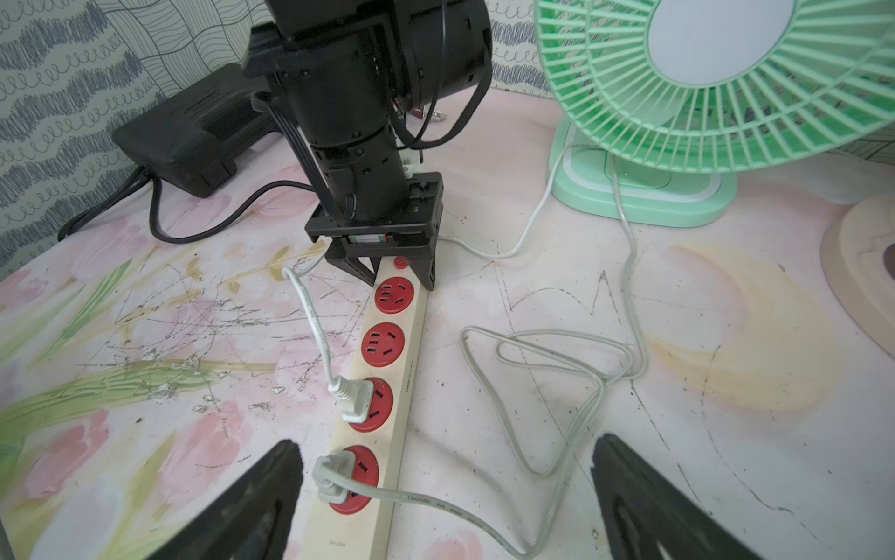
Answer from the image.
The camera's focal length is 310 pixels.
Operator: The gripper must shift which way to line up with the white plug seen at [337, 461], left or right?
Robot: left
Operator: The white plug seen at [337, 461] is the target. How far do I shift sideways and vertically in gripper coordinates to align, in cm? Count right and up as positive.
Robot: (-6.7, -9.7)
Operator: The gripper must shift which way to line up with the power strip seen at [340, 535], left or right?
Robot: left
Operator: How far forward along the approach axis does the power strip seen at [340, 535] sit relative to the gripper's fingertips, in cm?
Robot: 4.3
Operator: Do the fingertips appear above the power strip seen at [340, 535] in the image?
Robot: yes
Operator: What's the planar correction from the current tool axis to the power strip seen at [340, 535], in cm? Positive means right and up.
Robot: (-6.4, -13.3)
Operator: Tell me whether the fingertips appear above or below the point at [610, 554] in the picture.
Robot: above
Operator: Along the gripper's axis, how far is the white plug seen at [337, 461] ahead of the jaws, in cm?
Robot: 6.3
